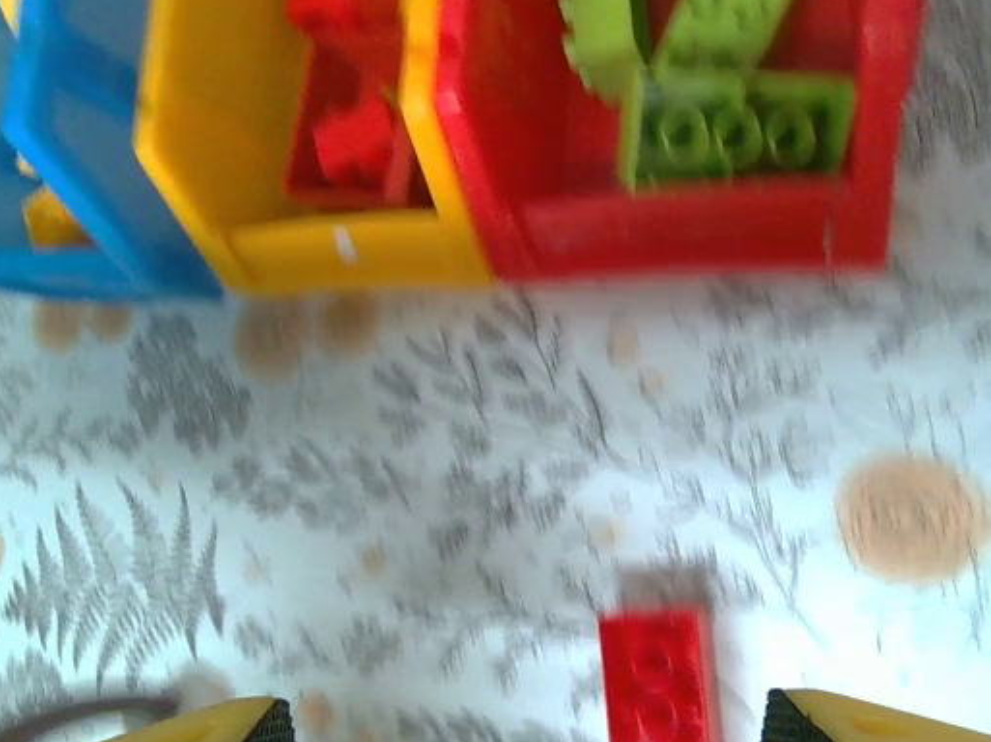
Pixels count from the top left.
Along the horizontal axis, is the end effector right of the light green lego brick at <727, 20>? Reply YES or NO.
NO
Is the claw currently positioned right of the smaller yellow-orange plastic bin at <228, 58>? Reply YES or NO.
YES
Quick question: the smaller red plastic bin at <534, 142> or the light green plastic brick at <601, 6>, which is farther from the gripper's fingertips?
light green plastic brick
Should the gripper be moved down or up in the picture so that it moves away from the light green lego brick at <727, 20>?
down
